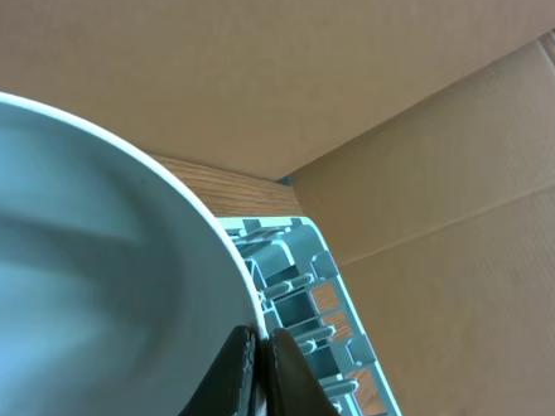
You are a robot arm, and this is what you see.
Query: What's the range from the camera to the cardboard @ x=428, y=125?
Result: About 65.4 centimeters.
Query: checking depth order, the point at x=4, y=346 or the point at x=244, y=77 nearer the camera?
Result: The point at x=4, y=346.
